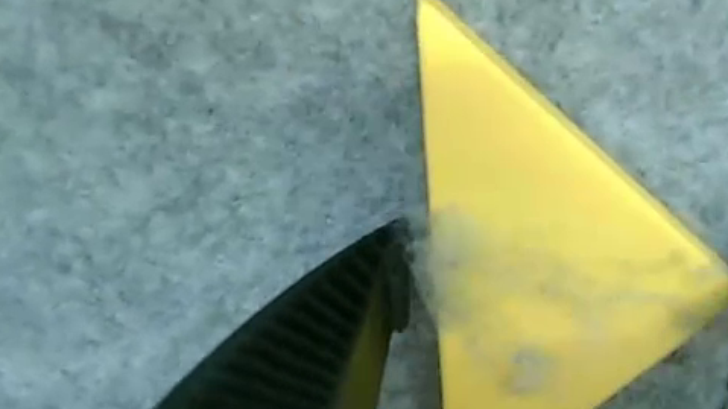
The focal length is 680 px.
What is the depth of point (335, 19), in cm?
9.5
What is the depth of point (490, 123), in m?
0.10
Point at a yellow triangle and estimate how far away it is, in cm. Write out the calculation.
Location: (570, 283)
Endpoints: (431, 249), (679, 224)
Size in pixels = sqrt((679 - 431)**2 + (249 - 224)**2) = 249 px
True size ~ 3.7 cm
Depth = focal length * true size / size in pixels = 680 * 3.7 / 249 = 10.1 cm
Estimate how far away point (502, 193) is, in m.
0.10
